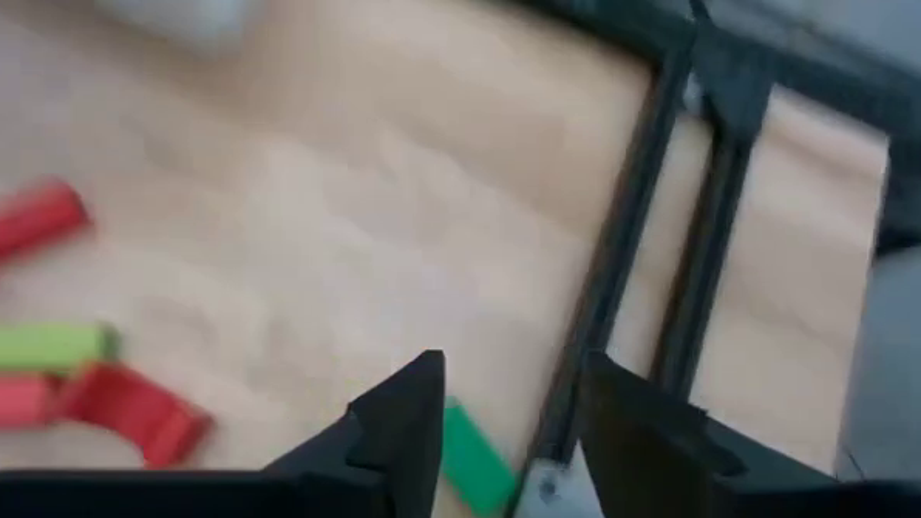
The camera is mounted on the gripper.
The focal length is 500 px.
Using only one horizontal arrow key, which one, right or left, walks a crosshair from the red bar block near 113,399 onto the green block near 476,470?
right
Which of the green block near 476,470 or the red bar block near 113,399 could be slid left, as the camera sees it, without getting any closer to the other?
the red bar block
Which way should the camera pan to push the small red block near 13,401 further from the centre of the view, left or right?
right
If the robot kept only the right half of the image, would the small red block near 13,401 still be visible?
no
